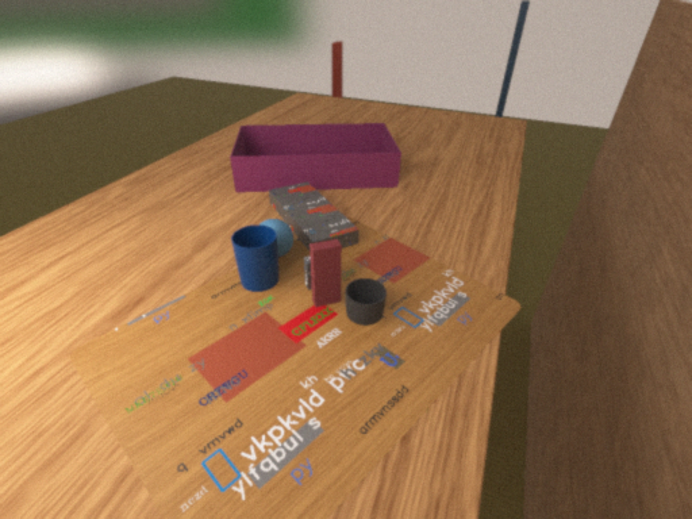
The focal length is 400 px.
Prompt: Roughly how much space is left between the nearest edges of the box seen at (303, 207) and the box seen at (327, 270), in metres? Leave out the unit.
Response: 0.111

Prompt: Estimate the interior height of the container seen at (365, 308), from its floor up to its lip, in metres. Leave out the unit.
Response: 0.039

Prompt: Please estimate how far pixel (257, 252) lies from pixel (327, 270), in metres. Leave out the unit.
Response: 0.108

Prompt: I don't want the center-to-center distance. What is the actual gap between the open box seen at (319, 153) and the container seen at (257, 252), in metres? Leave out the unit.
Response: 0.292

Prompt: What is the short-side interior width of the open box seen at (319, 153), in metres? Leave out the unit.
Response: 0.210

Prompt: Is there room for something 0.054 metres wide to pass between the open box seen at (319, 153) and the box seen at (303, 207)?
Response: no

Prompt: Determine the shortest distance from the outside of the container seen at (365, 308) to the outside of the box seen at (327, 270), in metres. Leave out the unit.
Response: 0.012

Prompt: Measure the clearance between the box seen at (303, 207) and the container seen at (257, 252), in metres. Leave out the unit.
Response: 0.074

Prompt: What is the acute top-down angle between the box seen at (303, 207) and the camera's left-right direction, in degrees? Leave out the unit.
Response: 61

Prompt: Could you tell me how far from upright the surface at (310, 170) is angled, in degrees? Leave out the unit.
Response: 0

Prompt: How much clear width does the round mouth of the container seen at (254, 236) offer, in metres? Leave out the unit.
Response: 0.064

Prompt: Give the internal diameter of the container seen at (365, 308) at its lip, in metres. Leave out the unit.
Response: 0.055

